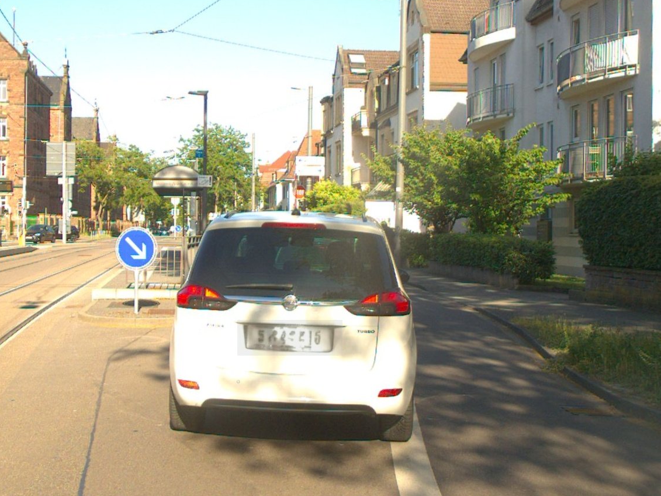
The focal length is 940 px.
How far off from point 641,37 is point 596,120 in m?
3.68

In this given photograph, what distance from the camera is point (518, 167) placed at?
31343 mm

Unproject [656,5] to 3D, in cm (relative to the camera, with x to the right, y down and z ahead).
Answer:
(858, -611, 2567)

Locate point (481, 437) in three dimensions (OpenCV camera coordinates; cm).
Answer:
(116, 140, 748)

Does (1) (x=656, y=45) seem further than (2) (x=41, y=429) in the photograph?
Yes

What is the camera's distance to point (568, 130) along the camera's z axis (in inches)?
1230

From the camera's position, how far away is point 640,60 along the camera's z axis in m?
26.4

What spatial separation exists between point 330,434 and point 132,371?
3.43m

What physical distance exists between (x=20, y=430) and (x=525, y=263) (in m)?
18.4

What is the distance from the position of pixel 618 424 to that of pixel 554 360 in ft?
12.5

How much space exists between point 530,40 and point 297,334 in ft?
101

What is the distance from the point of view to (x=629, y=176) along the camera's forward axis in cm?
1829

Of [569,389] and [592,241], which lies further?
[592,241]

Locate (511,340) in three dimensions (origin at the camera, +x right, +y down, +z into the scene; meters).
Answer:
(2.61, 1.28, 14.03)

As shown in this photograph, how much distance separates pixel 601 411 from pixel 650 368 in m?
0.98

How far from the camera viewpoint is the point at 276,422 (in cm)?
703

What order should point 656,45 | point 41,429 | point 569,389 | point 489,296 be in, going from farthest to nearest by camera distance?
point 656,45 > point 489,296 > point 569,389 > point 41,429

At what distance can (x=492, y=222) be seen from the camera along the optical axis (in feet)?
97.1

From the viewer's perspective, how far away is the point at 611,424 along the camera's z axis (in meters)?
8.09

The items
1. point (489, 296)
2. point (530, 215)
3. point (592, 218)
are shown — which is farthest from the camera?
point (530, 215)

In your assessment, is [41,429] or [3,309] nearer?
[41,429]

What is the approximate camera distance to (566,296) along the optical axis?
829 inches

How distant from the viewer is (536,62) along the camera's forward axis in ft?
116
